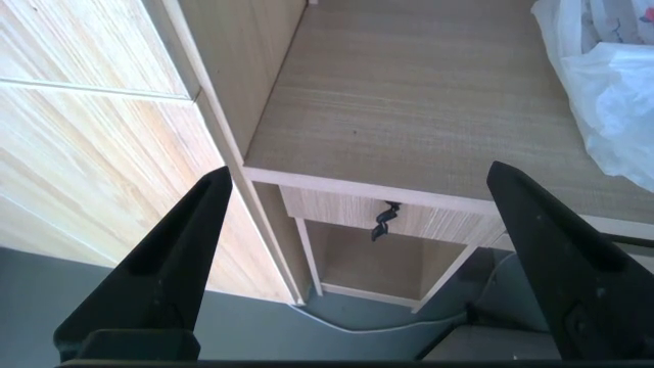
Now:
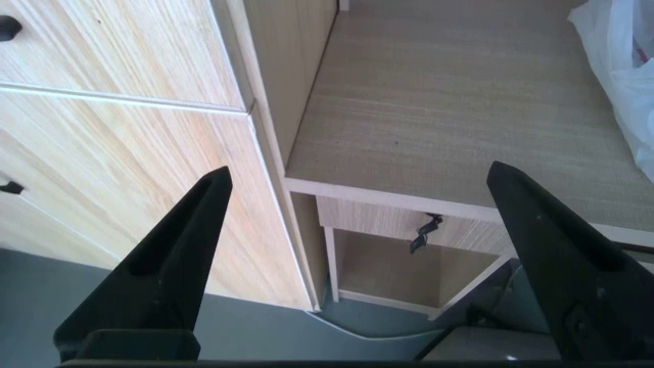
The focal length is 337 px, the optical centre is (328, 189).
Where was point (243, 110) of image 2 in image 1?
[188, 98]
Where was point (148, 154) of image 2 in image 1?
[108, 144]
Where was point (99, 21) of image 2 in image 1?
[35, 9]
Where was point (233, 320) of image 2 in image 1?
[218, 314]
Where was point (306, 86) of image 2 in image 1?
[267, 77]
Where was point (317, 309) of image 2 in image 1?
[300, 302]
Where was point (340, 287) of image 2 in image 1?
[323, 281]
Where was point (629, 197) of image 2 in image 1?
[578, 183]
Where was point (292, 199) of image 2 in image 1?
[256, 189]
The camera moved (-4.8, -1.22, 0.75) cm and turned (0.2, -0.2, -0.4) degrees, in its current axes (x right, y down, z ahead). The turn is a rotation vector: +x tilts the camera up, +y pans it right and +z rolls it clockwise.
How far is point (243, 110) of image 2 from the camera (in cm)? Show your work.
In image 1: (188, 98)
Lens distortion: small
Without the rotation = (188, 98) rotated by (-0.2, 0.2, 0.4) degrees = (190, 98)
Parallax in x = 190 − 243 = -53 px
Pixels from centre = 190 − 328 = -138 px
Depth = (focal length × move right − pixels from centre × move ahead) ÷ parallax = (337 × (-4.8) − (-138) × 0.75) ÷ (-53) = (-1617.6 − (-103.5)) ÷ (-53) = -1514.1 ÷ (-53) = 28.6 cm
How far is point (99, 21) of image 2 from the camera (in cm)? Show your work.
In image 1: (35, 9)
Lens distortion: small
Without the rotation = (35, 9) rotated by (-0.2, 0.2, 0.4) degrees = (39, 9)
Parallax in x = 39 − 99 = -60 px
Pixels from centre = 39 − 328 = -289 px
Depth = (focal length × move right − pixels from centre × move ahead) ÷ parallax = (337 × (-4.8) − (-289) × 0.75) ÷ (-60) = (-1617.6 − (-216.75)) ÷ (-60) = -1400.85 ÷ (-60) = 23.3 cm
